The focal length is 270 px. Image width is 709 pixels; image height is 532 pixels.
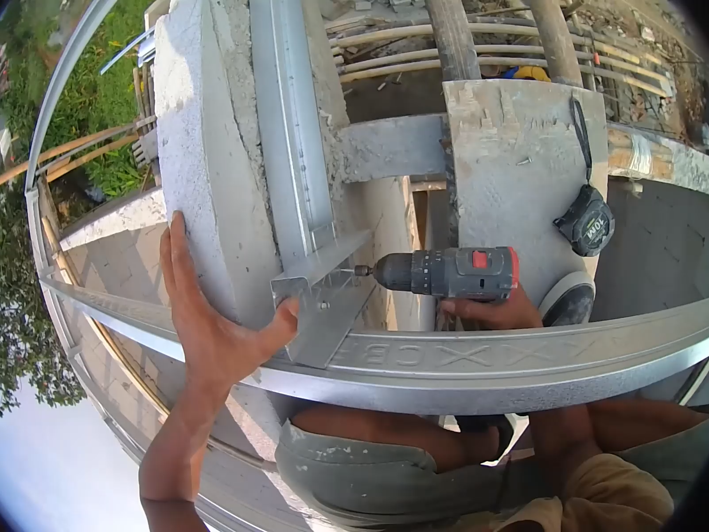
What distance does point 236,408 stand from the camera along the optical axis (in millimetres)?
270

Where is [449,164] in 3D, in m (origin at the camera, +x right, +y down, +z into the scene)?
(0.130, -0.135, 0.334)

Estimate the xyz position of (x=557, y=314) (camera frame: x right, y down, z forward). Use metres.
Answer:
(0.308, 0.075, 0.324)

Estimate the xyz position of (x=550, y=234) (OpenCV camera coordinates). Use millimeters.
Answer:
(278, -42, 310)

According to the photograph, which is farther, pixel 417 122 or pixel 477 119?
pixel 417 122

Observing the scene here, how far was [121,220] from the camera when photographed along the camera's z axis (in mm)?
674

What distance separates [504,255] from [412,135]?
0.235 metres

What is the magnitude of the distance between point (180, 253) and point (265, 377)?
13.3 centimetres

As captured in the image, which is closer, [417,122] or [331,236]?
[331,236]

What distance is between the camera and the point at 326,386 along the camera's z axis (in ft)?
0.663

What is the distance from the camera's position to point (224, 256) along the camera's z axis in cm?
20.8

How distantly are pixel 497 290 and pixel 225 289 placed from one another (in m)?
0.251

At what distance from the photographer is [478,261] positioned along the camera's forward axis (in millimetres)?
244

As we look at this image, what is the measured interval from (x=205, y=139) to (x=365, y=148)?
0.885 ft

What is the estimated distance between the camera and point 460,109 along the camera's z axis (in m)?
0.267

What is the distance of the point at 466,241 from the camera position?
34.8 cm

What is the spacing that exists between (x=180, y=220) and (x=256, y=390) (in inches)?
7.15

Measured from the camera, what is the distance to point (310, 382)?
0.206 metres

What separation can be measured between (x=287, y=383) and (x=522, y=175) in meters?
0.358

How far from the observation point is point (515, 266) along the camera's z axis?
0.229 metres
